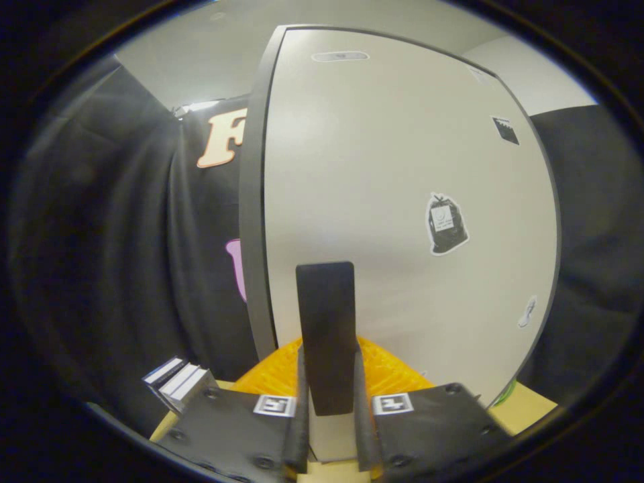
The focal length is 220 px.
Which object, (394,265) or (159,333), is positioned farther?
(159,333)

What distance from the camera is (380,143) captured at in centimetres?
14.2

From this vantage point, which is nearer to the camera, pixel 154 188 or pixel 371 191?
pixel 371 191

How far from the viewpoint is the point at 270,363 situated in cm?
9.7

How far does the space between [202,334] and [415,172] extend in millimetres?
818

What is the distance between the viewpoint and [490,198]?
0.146 meters

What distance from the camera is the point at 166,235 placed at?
66.3 cm

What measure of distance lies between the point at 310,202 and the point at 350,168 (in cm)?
3.8

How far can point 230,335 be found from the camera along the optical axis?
2.061 ft

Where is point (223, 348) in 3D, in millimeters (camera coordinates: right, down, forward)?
(-348, 418, 622)

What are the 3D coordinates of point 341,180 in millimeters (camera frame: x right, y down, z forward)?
(13, -46, 141)

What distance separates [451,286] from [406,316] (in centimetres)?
4.4

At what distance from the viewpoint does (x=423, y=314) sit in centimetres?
14.1

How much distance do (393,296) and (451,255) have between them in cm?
5.8

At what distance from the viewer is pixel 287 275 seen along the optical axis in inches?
5.77

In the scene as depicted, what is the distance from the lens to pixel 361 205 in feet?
0.463

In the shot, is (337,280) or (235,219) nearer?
(337,280)

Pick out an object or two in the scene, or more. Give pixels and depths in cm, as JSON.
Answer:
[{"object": "dark upright handle", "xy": [326, 335], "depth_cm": 11.0}]
